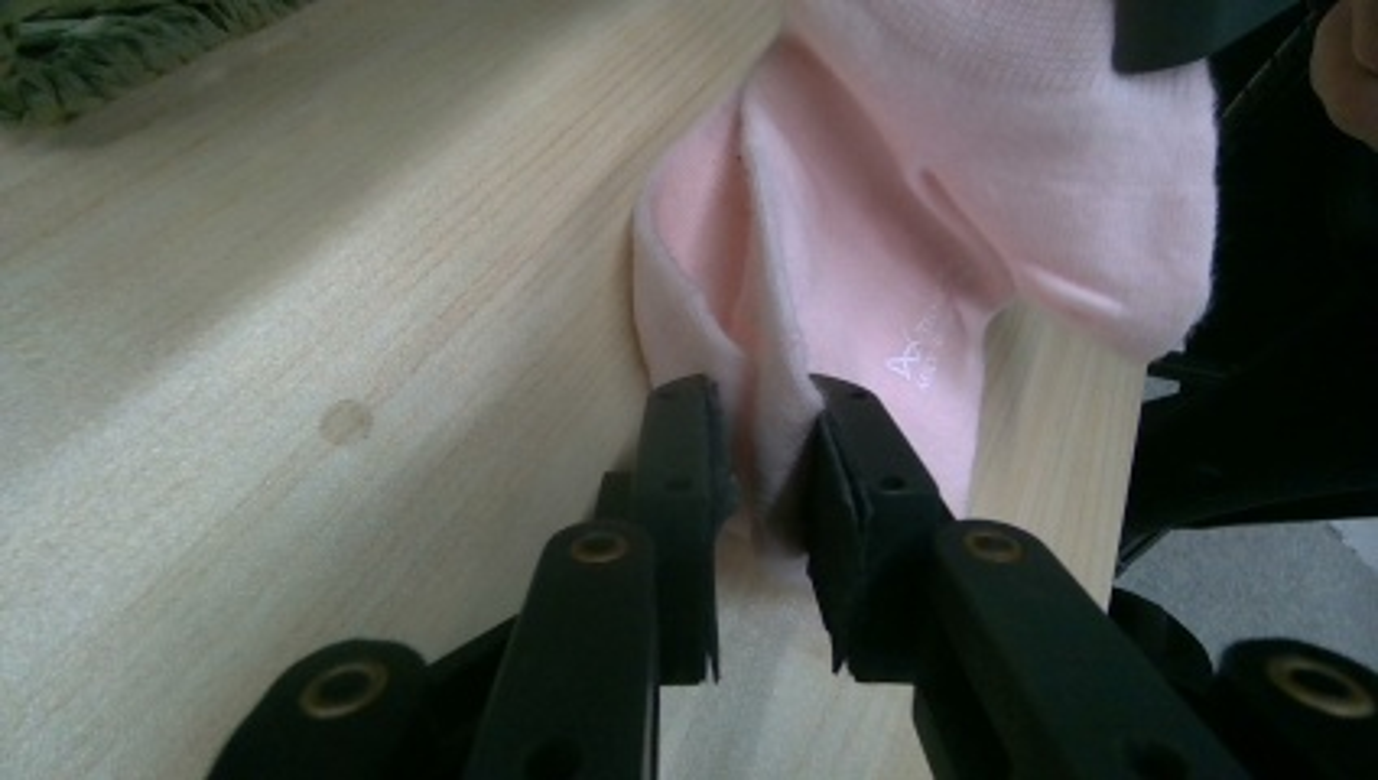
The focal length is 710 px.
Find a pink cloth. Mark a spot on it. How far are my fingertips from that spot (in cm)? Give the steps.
Where the fingertips would meet: at (754, 430), depth ≈ 11.2 cm
Pink cloth: at (934, 170), depth ≈ 10.9 cm
Ahead = object depth - fingertip depth = 10.9 - 11.2 = -0.3 cm
Right of the fingertips ≈ 2.8 cm
Down from the fingertips ≈ -4.1 cm
Total distance = √(ahead² + right² + down²) = √((-0.3)² + 2.8² + (-4.1)²) = 5.0 cm
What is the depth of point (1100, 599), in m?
0.163
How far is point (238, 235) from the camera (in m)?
0.091
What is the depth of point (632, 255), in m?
0.116
